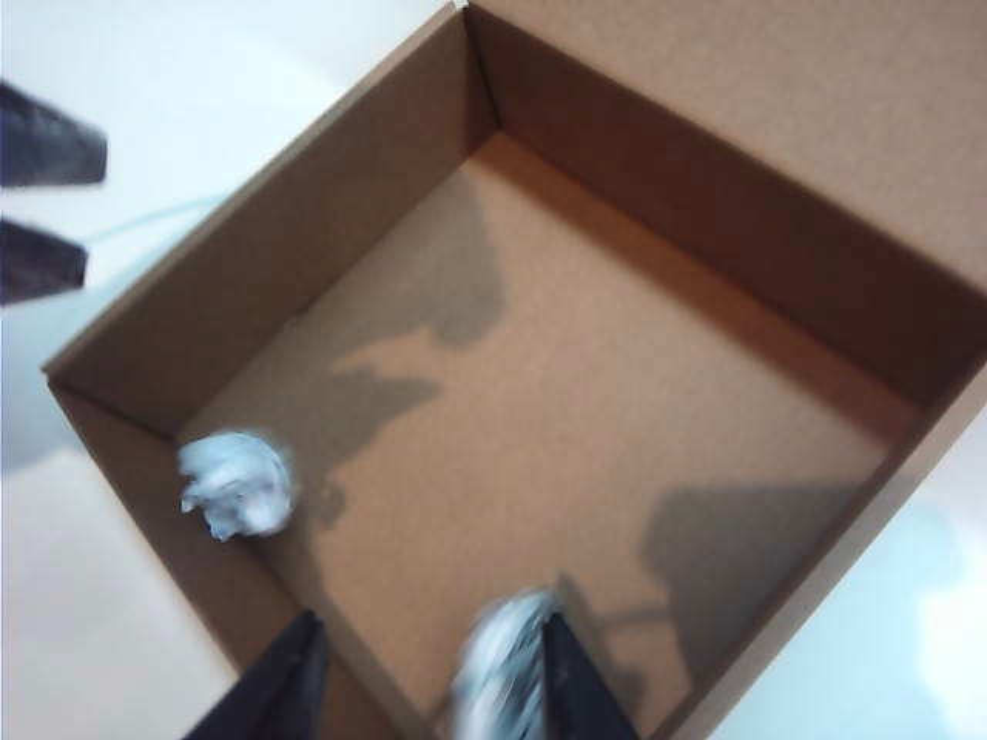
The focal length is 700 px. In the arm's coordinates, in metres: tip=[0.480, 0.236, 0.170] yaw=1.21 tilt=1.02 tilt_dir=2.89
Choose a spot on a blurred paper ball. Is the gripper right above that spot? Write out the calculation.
Blurred paper ball: at (501, 666)
Spot straight below the gripper: (542, 680)
Gap right in the picture ≈ -0.011 m
Gap up in the picture ≈ 0.002 m
Picture right, in the arm's axes = (cos(yaw), sin(yaw)) = (cos(1.21), sin(1.21)) = (0.353, 0.936)
Picture up, in the arm's axes = (-sin(yaw), cos(yaw)) = (-0.936, 0.353)
Move = gap right × picture right + gap up × picture up = -0.011 × (0.353, 0.936) + 0.002 × (-0.936, 0.353) = (-0.006, -0.010) m
Target = tip + move = (0.480, 0.236) + (-0.006, -0.010) = (0.474, 0.226) m
Length of the move = √((-0.006)² + (-0.010)²) = 0.012 m
Lined up (within 0.02 m)? 0.012 < 0.02, so yes
